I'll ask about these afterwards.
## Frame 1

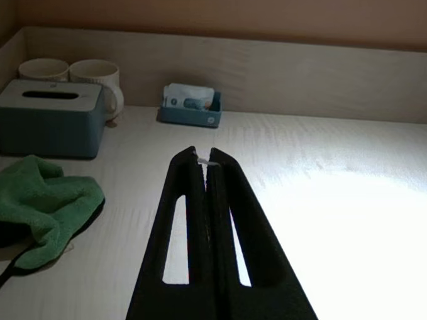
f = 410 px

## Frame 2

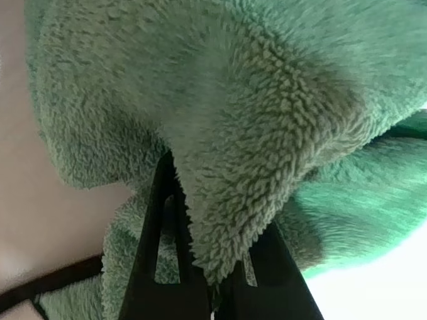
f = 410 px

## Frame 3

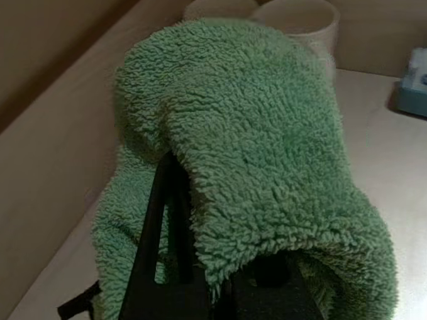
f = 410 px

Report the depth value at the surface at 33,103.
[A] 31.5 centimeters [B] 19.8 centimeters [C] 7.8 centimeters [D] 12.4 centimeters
A

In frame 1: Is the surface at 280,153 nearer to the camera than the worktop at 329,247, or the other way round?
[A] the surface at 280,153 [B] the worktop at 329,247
B

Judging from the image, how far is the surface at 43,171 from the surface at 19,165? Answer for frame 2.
1.0 centimeters

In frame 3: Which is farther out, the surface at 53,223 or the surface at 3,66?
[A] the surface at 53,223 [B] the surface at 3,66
A

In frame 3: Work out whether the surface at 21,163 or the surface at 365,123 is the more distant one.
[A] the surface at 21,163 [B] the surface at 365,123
B

